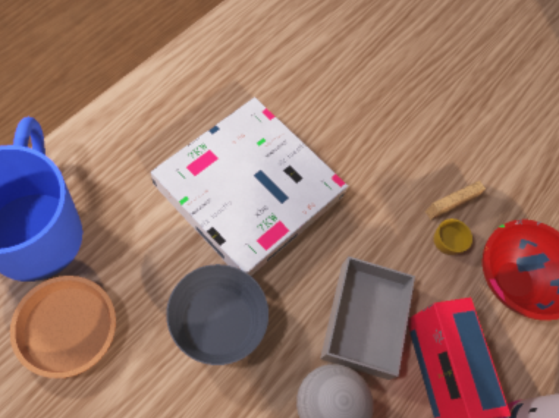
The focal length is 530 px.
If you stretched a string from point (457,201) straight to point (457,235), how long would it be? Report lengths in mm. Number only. 30
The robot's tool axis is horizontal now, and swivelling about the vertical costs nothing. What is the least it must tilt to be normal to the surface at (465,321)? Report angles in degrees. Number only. 90
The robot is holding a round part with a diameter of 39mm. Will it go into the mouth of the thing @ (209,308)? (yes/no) yes
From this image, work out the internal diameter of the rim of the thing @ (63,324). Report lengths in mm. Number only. 68
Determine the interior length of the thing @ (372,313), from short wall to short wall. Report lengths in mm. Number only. 77
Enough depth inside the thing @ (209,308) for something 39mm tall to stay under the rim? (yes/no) no
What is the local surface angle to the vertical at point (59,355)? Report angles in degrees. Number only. 90
